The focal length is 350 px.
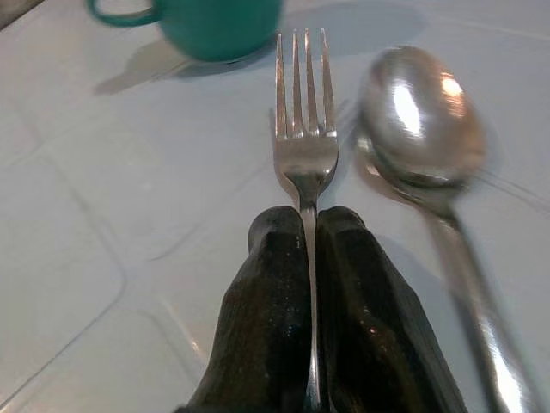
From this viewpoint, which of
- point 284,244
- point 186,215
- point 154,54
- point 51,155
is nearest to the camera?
point 284,244

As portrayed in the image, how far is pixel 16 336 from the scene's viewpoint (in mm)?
102

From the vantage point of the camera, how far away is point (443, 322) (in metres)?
0.085

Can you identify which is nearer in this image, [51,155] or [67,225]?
[67,225]

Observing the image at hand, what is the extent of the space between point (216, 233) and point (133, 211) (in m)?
0.035

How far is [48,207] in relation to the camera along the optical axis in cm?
13.5

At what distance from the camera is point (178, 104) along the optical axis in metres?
0.168

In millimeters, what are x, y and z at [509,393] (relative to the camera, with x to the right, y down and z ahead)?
(49, 40, 71)

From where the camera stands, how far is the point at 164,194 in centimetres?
12.9

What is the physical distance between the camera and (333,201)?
11.8cm

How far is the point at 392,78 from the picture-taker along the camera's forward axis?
0.120 metres

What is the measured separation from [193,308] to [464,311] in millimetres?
72

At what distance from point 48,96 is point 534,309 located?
23.4cm

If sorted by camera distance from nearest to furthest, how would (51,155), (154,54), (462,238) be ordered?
(462,238) < (51,155) < (154,54)

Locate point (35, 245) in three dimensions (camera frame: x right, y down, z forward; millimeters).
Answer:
(-84, 16, 123)

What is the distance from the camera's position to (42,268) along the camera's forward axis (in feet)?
0.382

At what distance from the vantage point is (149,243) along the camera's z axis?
11.5 cm

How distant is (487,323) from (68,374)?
0.356 feet

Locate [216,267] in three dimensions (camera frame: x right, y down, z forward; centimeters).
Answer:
(-1.7, 2.0, 10.6)

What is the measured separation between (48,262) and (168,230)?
0.042 m

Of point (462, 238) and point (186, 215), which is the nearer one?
point (462, 238)

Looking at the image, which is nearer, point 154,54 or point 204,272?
point 204,272

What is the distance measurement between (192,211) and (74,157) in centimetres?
7.1
